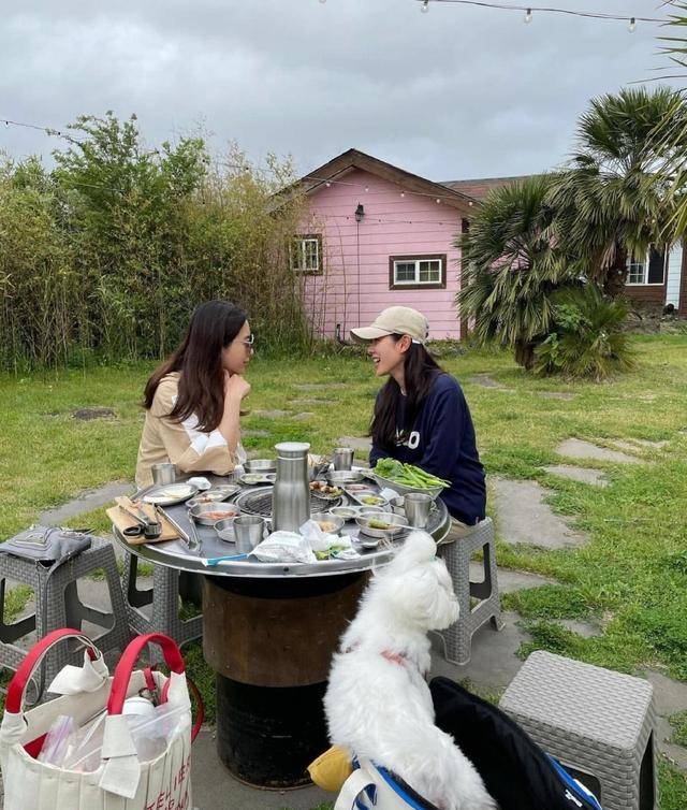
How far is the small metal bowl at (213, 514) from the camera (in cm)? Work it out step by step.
Edges: (189, 515), (238, 512)
Physical size ~ 18.6 cm
Apparent size = sqrt((238 - 189)**2 + (515 - 512)**2) = 49 px
Focal length ~ 660 px
Depth = focal length * physical size / apparent size = 660 * 18.6 / 49 = 250.5 cm
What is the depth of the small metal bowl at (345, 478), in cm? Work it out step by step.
Edges: (327, 478), (363, 476)
Physical size ~ 16.7 cm
Apparent size = sqrt((363 - 327)**2 + (478 - 476)**2) = 36 px
Depth = focal length * physical size / apparent size = 660 * 16.7 / 36 = 306.2 cm
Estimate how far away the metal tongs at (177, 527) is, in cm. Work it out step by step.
Edges: (159, 506), (195, 551)
Physical size ~ 19.9 cm
Apparent size = sqrt((195 - 159)**2 + (551 - 506)**2) = 58 px
Depth = focal length * physical size / apparent size = 660 * 19.9 / 58 = 226.4 cm
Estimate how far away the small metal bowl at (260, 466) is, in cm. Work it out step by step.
Edges: (244, 466), (275, 466)
Physical size ~ 14.9 cm
Apparent size = 275 - 244 = 31 px
Depth = focal length * physical size / apparent size = 660 * 14.9 / 31 = 317.2 cm
